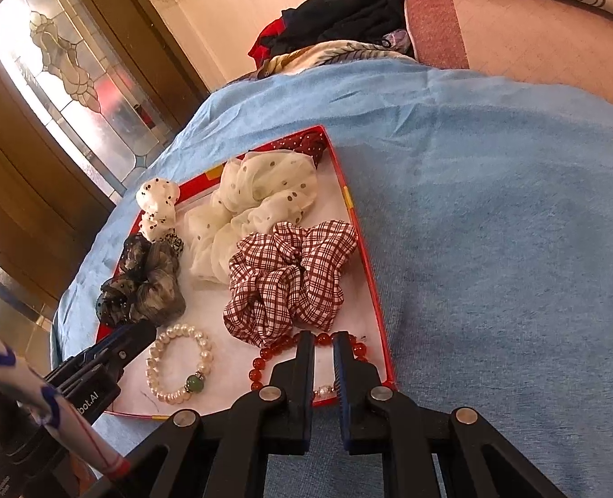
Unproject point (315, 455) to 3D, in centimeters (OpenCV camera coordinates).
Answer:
(0.4, 11.1, 11.9)

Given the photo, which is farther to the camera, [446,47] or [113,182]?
[113,182]

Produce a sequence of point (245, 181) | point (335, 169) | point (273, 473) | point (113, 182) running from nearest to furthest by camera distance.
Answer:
point (273, 473), point (245, 181), point (335, 169), point (113, 182)

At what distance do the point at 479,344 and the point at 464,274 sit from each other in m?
0.046

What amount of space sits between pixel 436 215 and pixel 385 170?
0.074 m

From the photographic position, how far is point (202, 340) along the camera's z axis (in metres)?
0.184

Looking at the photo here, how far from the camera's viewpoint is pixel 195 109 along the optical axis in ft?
3.209

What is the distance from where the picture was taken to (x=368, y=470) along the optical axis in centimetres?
10.5

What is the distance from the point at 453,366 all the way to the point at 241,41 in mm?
1154

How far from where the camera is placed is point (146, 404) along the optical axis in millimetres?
175

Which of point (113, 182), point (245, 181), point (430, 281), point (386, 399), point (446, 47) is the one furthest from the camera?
point (113, 182)

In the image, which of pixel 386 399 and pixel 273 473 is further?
pixel 273 473

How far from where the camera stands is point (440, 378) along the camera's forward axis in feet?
0.401

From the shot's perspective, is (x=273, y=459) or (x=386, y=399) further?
(x=273, y=459)

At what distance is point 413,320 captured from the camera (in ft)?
0.493

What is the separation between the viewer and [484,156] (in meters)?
0.201

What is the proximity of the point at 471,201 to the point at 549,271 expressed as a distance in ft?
0.258

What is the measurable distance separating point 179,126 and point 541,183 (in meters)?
1.133

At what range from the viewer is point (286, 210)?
0.206 meters

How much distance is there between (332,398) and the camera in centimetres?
12.6

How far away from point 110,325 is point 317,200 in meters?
0.221

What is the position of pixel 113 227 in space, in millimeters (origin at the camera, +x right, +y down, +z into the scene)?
(-381, -49, 449)

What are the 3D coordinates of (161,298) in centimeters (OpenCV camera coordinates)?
(-12.1, 3.9, 20.5)
